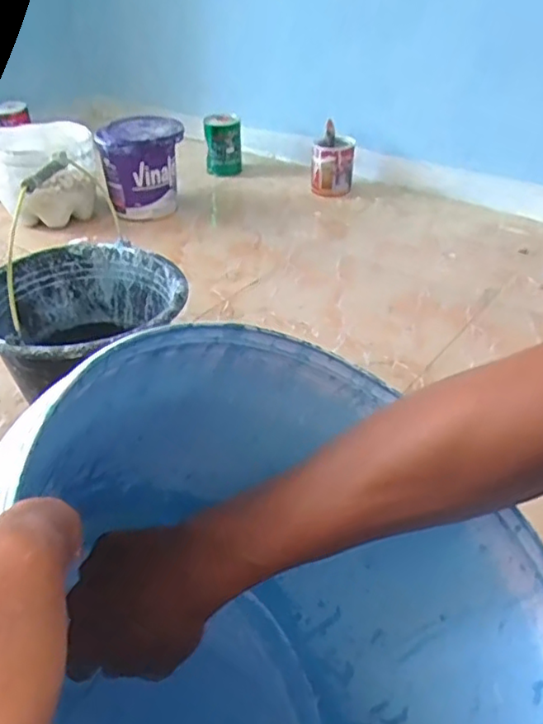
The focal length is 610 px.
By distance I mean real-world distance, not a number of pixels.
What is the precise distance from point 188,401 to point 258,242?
3.220 ft

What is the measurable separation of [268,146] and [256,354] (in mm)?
1626

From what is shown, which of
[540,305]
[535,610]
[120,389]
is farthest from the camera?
[540,305]

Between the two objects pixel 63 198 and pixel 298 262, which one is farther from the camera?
pixel 63 198

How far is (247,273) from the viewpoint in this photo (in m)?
1.229

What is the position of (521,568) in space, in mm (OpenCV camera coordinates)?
(146, 121, 358)

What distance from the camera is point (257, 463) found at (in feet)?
1.391

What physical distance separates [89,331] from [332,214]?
2.485 feet

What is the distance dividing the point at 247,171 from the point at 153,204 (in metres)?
0.374

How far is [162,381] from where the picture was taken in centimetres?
33.0

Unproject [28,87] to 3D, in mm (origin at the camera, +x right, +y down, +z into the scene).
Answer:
(-833, -937, 2100)

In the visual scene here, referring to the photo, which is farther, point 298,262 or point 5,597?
point 298,262

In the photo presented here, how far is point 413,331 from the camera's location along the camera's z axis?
43.96 inches

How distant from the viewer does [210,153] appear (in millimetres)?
1685

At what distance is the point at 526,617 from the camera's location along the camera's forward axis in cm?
34.9

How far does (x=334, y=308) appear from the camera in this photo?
1163 millimetres

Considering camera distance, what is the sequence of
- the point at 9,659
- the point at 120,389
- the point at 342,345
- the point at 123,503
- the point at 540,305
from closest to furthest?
the point at 9,659, the point at 120,389, the point at 123,503, the point at 342,345, the point at 540,305

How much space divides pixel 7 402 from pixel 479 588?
779 mm

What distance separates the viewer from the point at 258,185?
167.2cm

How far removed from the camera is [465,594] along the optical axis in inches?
14.91

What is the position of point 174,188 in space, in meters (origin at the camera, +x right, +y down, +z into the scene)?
(-0.235, -0.419, 1.487)

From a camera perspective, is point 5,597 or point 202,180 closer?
point 5,597

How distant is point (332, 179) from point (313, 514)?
1355 millimetres
